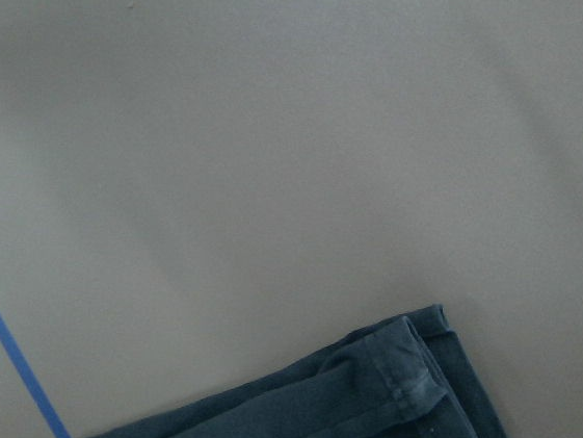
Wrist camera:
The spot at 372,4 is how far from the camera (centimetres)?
23 centimetres.
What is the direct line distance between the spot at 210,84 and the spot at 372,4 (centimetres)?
9 centimetres.
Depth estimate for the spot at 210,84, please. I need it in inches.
10 inches.
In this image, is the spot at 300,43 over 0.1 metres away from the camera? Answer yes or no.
Yes.
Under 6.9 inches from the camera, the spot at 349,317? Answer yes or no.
No.
